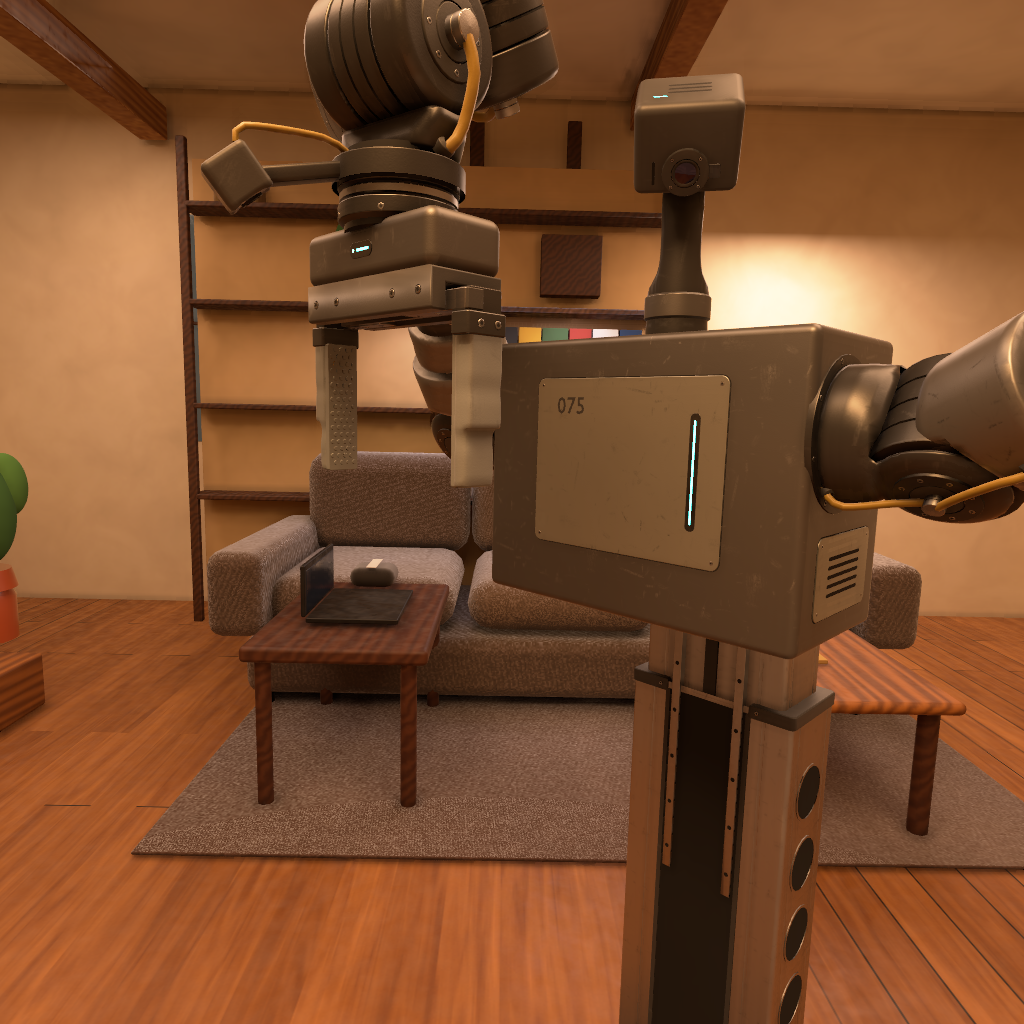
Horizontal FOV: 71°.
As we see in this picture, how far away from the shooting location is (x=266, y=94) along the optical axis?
4.124 meters

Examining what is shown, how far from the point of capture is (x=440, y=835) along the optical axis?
2.077 meters

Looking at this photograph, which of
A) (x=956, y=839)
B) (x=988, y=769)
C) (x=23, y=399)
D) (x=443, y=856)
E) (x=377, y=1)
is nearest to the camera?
(x=377, y=1)

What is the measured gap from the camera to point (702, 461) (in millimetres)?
622

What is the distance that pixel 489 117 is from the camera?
47.9cm

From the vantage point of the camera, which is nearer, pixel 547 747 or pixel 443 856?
pixel 443 856

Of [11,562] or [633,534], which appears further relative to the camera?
[11,562]

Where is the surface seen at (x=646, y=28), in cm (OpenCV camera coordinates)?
(62.5, -224.6, 335.8)

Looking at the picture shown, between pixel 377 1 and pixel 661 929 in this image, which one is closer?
pixel 377 1

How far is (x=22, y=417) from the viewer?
436.6cm

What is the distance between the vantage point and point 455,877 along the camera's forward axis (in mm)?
1916

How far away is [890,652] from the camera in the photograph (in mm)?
3848

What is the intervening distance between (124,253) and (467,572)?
2748mm

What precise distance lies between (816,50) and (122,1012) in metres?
4.479

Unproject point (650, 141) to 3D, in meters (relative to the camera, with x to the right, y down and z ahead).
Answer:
(0.118, -0.315, 0.615)

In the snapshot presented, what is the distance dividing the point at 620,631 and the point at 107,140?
3988mm

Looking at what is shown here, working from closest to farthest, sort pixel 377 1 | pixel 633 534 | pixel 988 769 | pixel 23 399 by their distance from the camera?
pixel 377 1 → pixel 633 534 → pixel 988 769 → pixel 23 399

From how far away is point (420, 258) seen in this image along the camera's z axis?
13.36 inches

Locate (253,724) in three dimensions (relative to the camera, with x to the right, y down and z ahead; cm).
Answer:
(-99.0, 81.4, 276.8)

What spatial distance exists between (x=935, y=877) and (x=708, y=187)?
2.086 m

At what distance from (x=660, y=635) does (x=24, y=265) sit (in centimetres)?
479.5

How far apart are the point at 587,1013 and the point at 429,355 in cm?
141.8

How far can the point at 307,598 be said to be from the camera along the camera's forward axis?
7.736 feet
